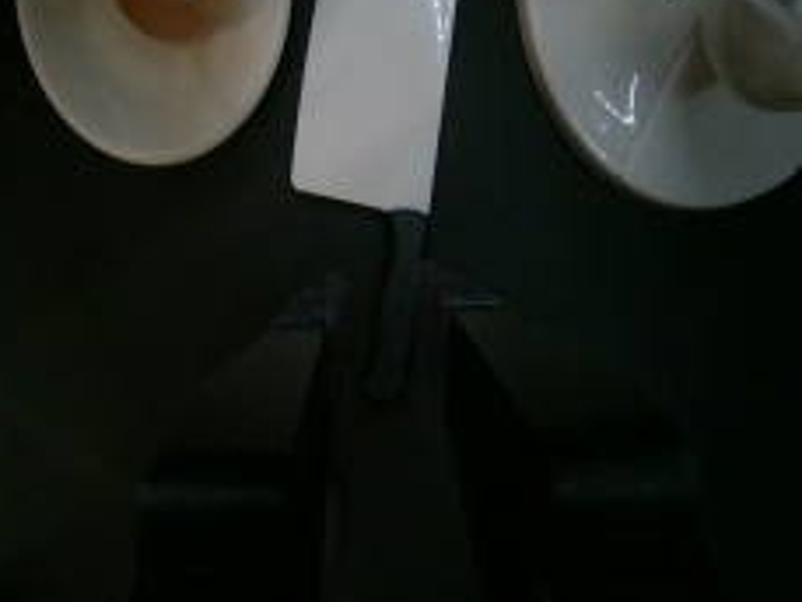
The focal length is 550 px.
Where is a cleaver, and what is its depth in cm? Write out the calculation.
Position in the image: (383, 22)
Opposite edges: (302, 104), (437, 121)
Span in the image = sqrt((437 - 302)^2 + (121 - 104)^2) = 136 px
Real span: about 5.2 cm
Distance from the camera = focal length * real span / span in the image = 550 * 5.2 / 136 = 21.0 cm
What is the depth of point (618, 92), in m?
0.20
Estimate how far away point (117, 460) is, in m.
0.21
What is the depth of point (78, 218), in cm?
21.2
